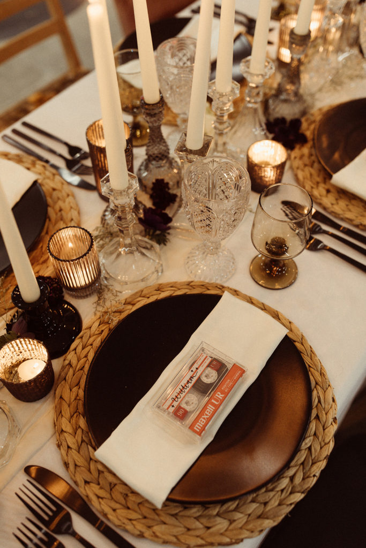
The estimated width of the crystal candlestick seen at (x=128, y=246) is 3 inches.
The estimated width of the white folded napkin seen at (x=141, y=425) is 4 inches.
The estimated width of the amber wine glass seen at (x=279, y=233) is 3 inches.
